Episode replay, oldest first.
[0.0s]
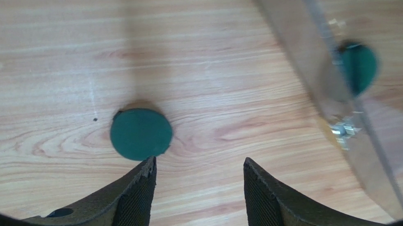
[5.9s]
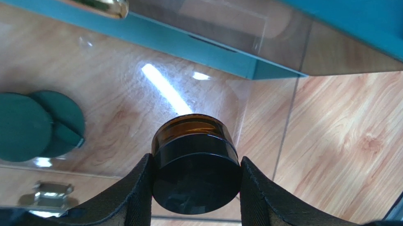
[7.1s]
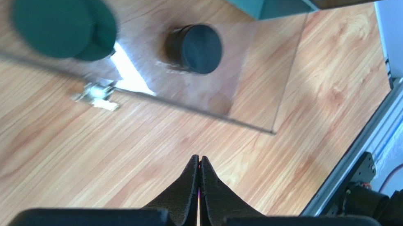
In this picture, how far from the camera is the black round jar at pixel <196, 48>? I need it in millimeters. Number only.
245

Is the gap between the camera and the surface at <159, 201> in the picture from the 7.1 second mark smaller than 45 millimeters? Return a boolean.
false

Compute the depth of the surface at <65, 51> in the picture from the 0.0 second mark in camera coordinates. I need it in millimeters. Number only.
196

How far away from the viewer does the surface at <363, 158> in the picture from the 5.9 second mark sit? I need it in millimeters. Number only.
362

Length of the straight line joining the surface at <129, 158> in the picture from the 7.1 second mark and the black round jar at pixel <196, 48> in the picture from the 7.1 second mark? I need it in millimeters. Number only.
124

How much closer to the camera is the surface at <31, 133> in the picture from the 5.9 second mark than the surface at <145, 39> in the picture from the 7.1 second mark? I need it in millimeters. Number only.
57

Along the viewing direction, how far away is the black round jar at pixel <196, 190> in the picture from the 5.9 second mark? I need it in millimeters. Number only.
127

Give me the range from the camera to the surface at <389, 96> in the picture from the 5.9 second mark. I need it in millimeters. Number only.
373

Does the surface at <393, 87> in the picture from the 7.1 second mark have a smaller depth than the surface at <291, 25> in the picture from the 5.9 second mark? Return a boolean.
false

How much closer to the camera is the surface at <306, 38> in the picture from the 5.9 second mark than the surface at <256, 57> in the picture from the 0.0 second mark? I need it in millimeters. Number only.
91

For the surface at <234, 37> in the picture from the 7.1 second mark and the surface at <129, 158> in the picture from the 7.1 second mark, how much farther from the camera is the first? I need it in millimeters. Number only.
50

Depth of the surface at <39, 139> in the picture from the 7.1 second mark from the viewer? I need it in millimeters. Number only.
216

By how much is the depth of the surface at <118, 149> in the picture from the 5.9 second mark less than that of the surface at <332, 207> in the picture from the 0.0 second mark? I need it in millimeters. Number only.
97

